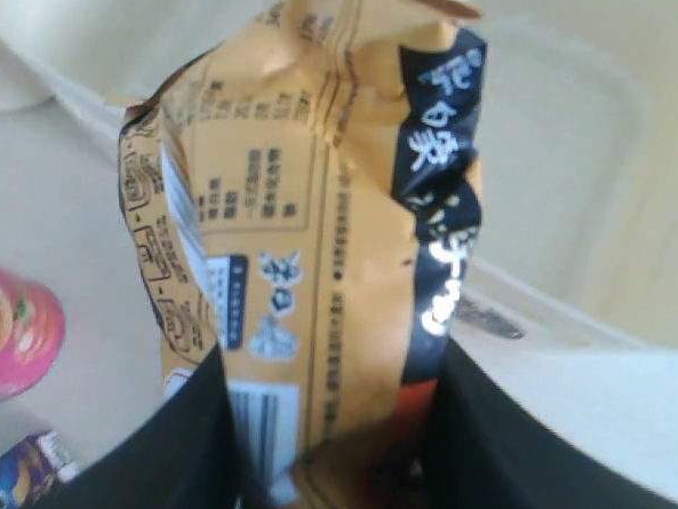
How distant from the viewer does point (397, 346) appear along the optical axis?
78mm

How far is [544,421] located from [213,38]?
32.2 cm

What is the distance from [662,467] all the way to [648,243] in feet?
0.450

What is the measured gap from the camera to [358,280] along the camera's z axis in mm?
75

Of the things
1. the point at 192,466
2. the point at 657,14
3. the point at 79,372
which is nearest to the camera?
the point at 192,466

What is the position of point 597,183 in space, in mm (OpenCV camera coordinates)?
(176, -48, 385)

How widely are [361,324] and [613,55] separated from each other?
0.406m

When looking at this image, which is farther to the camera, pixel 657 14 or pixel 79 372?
pixel 657 14

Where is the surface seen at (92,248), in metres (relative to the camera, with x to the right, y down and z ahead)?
(-0.154, -0.004, 0.352)

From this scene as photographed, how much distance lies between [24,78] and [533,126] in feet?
1.089

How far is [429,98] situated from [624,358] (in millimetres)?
334

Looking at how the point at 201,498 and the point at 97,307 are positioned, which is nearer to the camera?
the point at 201,498

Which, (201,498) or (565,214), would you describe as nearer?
(201,498)

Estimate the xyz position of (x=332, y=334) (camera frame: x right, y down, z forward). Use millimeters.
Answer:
(-1, 11, 75)

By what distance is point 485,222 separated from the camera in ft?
1.226

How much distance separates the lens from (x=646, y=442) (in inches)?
13.61

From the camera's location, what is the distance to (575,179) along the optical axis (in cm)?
38.6

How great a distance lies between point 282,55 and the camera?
0.275 feet

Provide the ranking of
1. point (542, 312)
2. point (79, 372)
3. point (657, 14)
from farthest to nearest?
1. point (657, 14)
2. point (79, 372)
3. point (542, 312)

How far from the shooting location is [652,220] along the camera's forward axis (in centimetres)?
38.0

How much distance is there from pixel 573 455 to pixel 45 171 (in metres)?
0.369

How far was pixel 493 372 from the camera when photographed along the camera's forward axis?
1.146 feet

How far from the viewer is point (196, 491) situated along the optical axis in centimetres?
7.0
